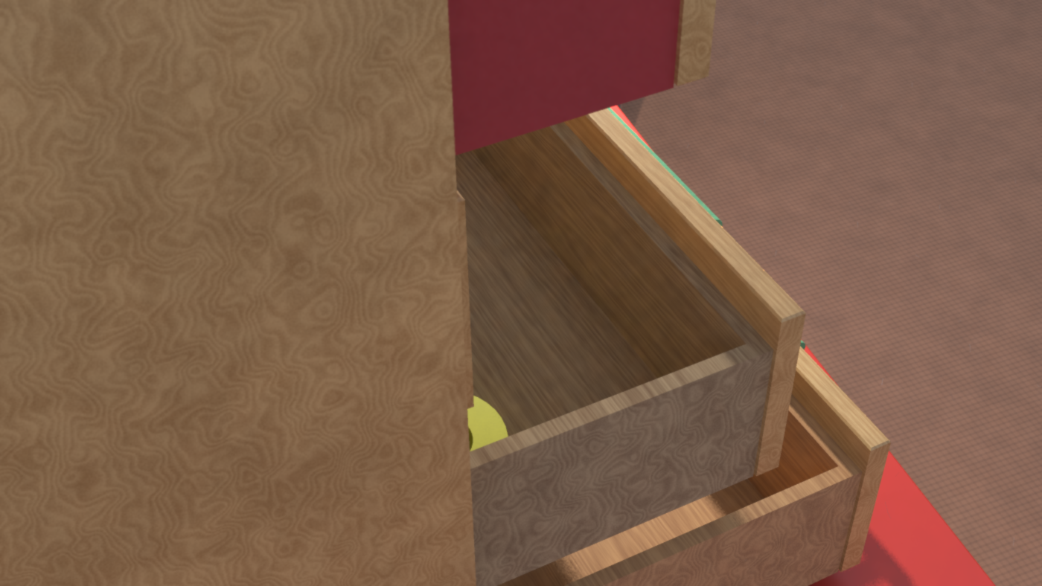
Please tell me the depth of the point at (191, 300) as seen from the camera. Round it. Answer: 38cm.
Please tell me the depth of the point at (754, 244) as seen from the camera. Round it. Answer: 220cm.
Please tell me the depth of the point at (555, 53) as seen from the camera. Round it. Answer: 42cm.
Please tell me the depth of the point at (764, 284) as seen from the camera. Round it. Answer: 58cm.
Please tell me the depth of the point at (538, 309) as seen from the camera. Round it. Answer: 70cm.
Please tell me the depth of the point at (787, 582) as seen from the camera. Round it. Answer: 71cm.
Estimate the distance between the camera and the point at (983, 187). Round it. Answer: 230cm.
